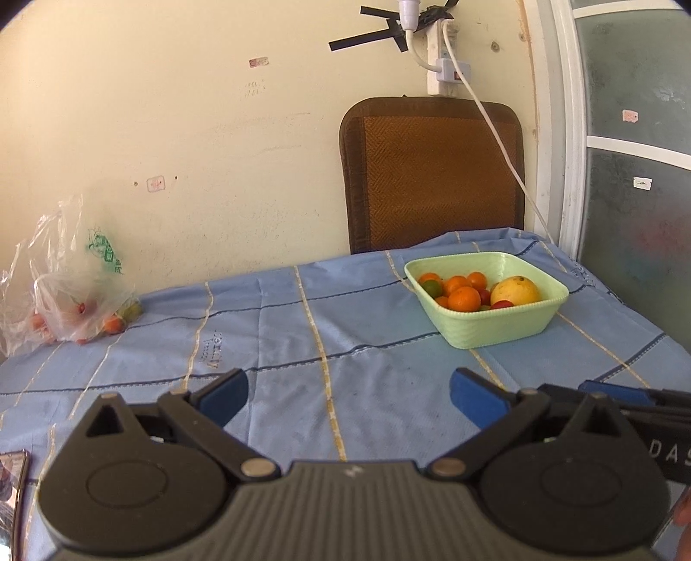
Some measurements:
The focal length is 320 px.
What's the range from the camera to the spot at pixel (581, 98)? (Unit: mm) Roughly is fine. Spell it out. four hundred two millimetres
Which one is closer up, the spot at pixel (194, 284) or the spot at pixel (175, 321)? the spot at pixel (175, 321)
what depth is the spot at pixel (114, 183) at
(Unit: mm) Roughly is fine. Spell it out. four hundred fifteen millimetres
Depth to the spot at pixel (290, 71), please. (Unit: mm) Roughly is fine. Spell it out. four hundred seventeen millimetres
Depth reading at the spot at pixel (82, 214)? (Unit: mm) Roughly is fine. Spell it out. three hundred eighty-six millimetres
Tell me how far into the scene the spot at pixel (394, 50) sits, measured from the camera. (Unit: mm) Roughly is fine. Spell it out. four hundred thirty-two millimetres
